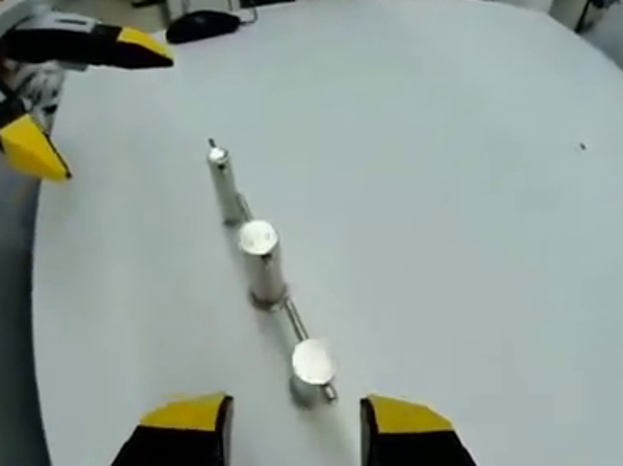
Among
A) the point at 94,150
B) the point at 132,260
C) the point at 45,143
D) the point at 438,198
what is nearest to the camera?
the point at 45,143

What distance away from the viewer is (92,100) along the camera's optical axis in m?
0.357

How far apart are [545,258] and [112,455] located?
1.108 feet

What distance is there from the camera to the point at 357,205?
263 millimetres

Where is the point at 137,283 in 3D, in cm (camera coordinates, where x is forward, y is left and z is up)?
(22.0, 11.9, -3.5)

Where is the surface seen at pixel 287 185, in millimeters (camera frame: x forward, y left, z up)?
(273, 18, 37)

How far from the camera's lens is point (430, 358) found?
19.8cm

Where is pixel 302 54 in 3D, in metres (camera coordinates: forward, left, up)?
(0.404, 0.008, 0.225)

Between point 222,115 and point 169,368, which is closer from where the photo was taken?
point 169,368

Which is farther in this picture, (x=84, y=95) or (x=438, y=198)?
(x=84, y=95)

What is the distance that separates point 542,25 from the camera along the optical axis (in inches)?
24.71

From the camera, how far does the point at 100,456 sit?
0.496 ft

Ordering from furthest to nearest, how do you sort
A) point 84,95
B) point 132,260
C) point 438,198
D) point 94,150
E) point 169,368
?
1. point 84,95
2. point 94,150
3. point 438,198
4. point 132,260
5. point 169,368

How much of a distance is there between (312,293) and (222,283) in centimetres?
5.9

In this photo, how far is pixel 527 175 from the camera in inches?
11.58

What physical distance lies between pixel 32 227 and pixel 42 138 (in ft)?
0.563

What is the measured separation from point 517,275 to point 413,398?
0.124 meters

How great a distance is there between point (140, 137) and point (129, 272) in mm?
154

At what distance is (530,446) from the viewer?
0.526 ft

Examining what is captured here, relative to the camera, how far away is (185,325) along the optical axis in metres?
0.205

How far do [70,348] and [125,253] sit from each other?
8.2cm

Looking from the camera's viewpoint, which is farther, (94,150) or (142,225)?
(94,150)

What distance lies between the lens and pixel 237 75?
37.2 cm
